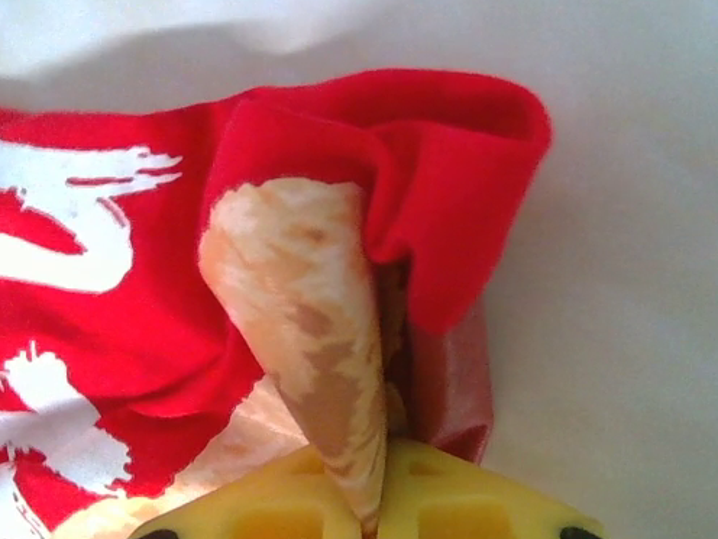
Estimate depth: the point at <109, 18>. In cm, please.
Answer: 11.0cm
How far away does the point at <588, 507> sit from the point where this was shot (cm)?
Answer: 8.6cm
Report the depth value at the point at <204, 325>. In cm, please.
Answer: 9.1cm
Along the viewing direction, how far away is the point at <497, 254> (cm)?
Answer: 7.3cm
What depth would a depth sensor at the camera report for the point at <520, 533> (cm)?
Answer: 6.4cm
